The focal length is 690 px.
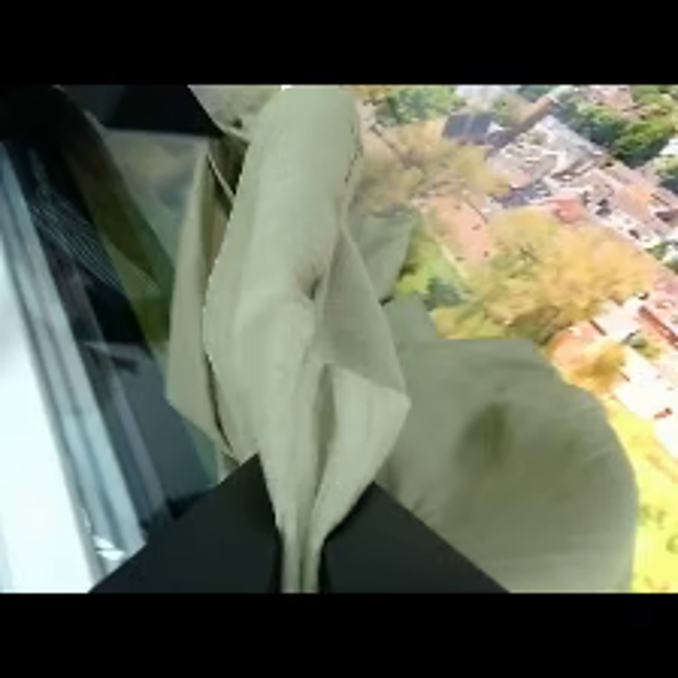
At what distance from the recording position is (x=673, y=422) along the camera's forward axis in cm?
41.2

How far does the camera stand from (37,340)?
2.299 feet

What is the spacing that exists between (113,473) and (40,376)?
158 mm

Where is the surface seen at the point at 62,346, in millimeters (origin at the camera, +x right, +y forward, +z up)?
(-227, 680, 29)

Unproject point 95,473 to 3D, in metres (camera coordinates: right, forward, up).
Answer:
(-0.165, 0.578, -0.081)

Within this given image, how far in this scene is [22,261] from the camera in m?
0.781

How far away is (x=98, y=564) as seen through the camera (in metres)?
0.529

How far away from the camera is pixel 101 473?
57.6 centimetres

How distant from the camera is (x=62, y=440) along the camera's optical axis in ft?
2.011

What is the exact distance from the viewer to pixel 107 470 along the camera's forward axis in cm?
57.5

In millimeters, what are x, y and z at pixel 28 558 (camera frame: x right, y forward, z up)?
(-213, 558, -146)

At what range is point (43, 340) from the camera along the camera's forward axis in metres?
0.696

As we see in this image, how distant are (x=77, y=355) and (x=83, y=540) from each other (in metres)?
0.196

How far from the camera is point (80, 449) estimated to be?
1.967 feet
